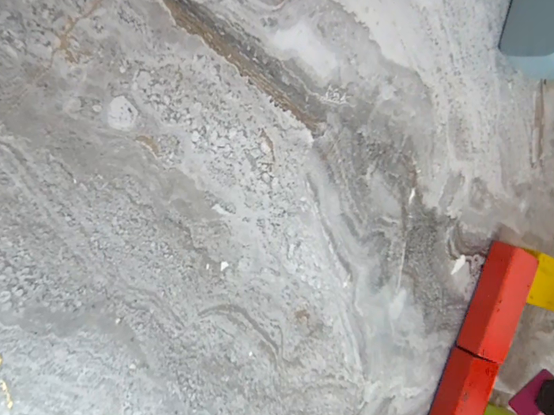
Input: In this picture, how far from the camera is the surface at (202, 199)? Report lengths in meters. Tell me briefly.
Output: It's 0.190 m away.
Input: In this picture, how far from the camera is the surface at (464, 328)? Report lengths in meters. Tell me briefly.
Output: It's 0.317 m away.
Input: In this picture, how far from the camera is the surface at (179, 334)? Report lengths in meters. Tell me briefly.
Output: It's 0.196 m away.
